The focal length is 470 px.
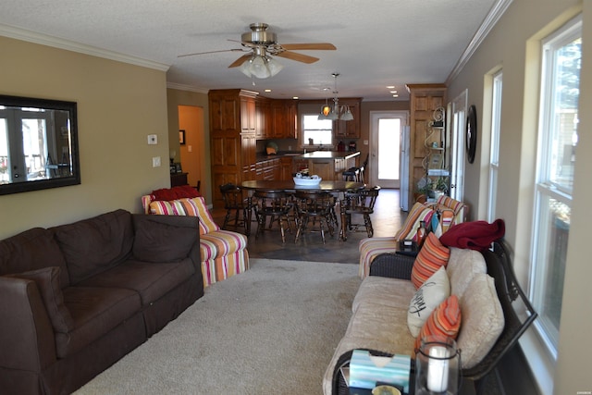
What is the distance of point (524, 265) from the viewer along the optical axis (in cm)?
259

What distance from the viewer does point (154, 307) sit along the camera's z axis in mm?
3559

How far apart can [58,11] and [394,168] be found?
10.2 metres

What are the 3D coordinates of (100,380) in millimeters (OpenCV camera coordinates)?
(-1212, 1135, 2912)

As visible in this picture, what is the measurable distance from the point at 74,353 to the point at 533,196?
2.74 m

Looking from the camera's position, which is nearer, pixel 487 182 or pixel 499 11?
pixel 499 11

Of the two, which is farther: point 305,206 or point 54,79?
point 305,206

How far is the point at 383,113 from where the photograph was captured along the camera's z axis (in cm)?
1214

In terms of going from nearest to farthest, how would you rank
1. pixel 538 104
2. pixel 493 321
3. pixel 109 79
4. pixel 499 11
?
pixel 493 321 → pixel 538 104 → pixel 499 11 → pixel 109 79

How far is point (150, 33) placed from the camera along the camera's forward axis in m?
3.92

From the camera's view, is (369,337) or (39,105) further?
(39,105)

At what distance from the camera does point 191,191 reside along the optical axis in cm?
545

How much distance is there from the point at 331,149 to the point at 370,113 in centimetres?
136

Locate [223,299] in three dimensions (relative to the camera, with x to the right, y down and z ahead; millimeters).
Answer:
(-668, 936, 4320)

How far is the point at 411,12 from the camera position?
332 centimetres

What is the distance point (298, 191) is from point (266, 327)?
3035 mm

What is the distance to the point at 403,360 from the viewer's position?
1962 millimetres

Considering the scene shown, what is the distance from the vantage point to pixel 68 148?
4.19 metres

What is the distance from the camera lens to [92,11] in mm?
3221

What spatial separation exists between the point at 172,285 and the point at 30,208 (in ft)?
4.33

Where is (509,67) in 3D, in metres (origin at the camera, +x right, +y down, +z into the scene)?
(1.32, -0.80, 2.91)

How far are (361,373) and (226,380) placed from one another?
4.10 feet

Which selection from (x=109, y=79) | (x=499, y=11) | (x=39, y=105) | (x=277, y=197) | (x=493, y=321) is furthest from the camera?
(x=277, y=197)
